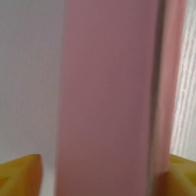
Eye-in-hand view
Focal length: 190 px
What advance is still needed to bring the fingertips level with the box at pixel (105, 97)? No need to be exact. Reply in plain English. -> For the fingertips to be even with the box at pixel (105, 97), the arm must advance 3 centimetres.
